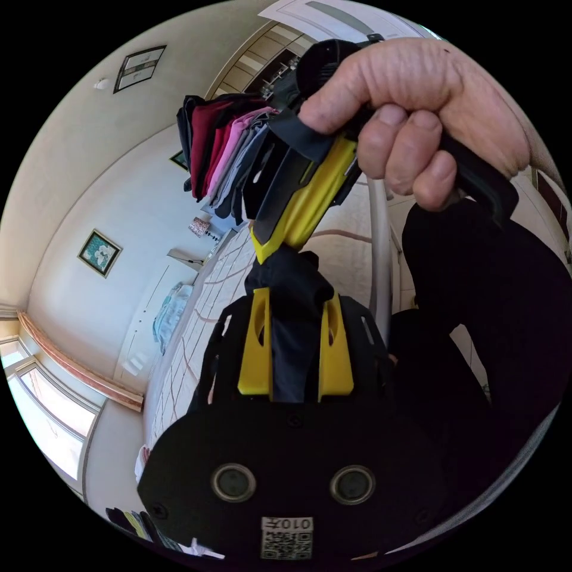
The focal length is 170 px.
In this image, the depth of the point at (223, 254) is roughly 108cm.
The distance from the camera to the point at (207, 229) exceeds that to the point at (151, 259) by 45cm.
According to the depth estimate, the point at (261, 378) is 6cm from the camera.
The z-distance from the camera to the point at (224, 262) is 90cm.
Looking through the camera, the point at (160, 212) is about 189cm away.
